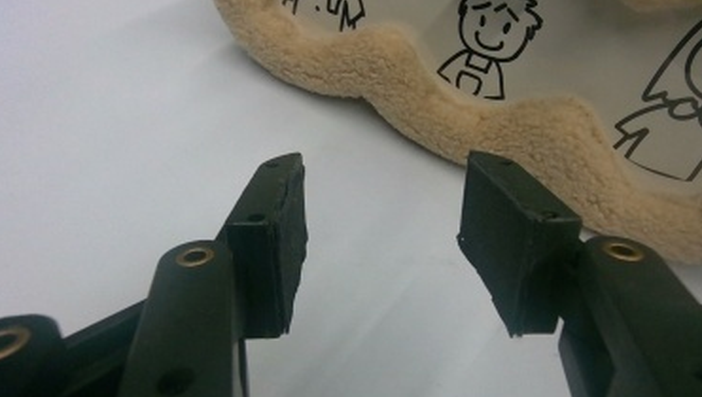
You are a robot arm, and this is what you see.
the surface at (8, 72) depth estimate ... 21 centimeters.
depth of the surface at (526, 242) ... 8 centimeters.
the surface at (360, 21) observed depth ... 20 centimeters.
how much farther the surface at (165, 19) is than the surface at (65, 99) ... 5 centimeters.
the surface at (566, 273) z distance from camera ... 8 centimeters.
